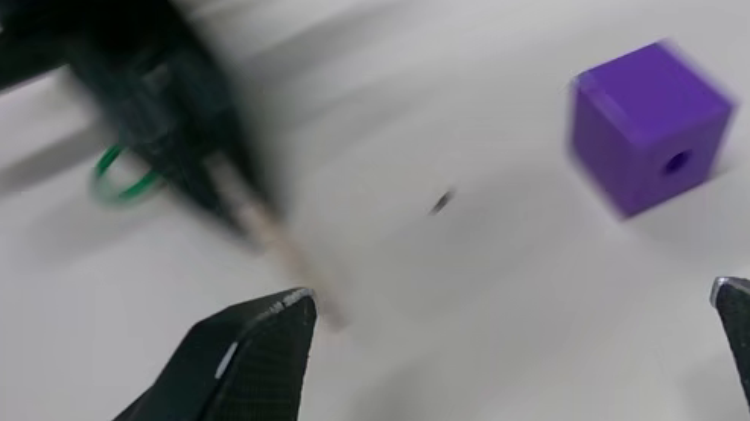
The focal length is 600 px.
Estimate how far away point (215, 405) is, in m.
0.064
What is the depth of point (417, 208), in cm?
17.0
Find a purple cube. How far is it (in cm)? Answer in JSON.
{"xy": [650, 120], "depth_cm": 14.5}
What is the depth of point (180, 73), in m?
0.154
